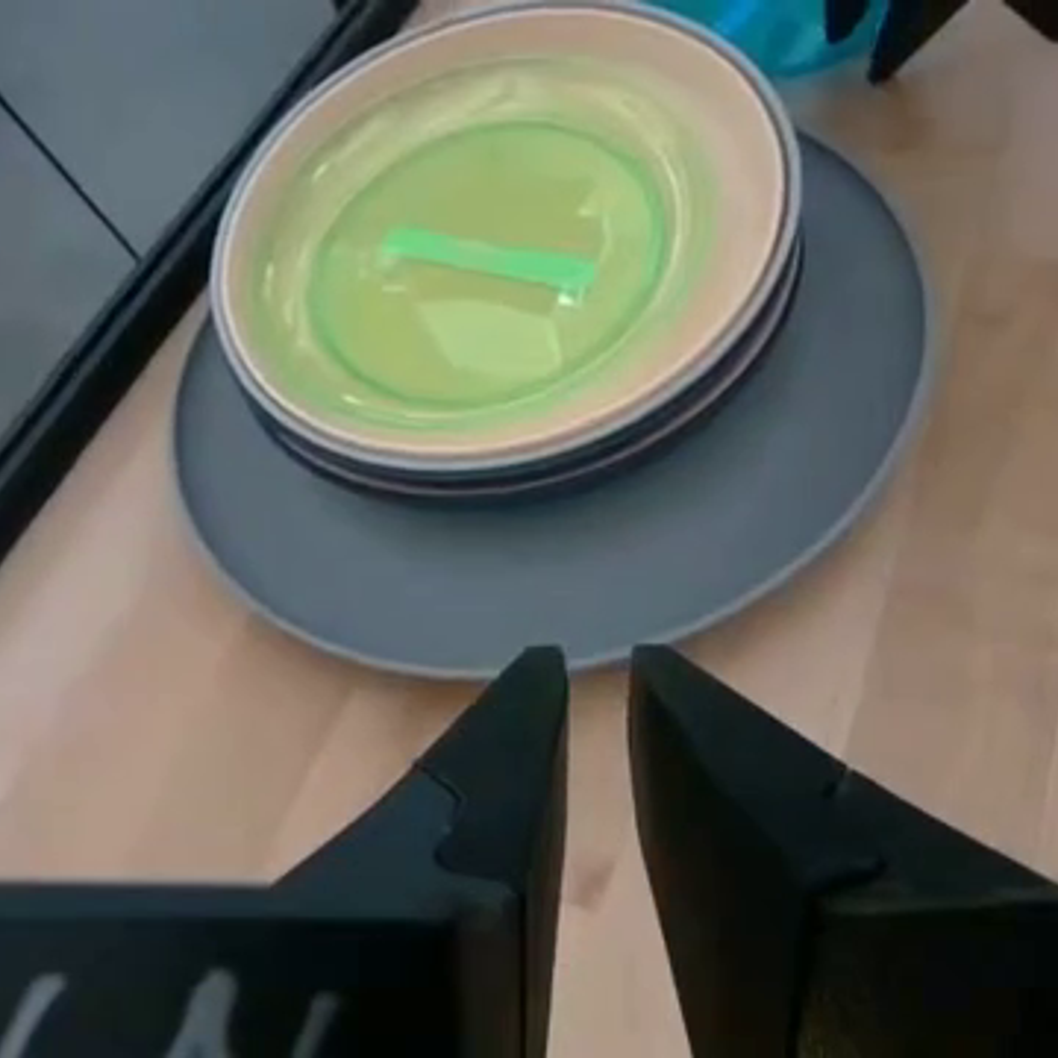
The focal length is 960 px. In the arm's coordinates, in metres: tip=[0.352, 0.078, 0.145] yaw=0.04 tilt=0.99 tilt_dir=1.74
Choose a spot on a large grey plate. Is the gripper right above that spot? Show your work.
Large grey plate: at (601, 571)
Going straight down, the gripper lands at: (677, 980)
Gap right in the image ≈ -0.011 m
Gap up in the image ≈ 0.111 m
Image right, in the arm's axes = (cos(yaw), sin(yaw)) = (cos(0.04), sin(0.04)) = (0.999, 0.040)
Image up, in the arm's axes = (-sin(yaw), cos(yaw)) = (-0.040, 0.999)
Move = gap right · image right + gap up · image up = -0.011 · (0.999, 0.040) + 0.111 · (-0.040, 0.999) = (-0.015, 0.110) m
Target = tip + move = (0.352, 0.078) + (-0.015, 0.110) = (0.337, 0.188) m
Distance to move = √((-0.015)² + 0.110²) = 0.111 m
Lined up (within 0.02 m)? 0.111 ≥ 0.02, so no
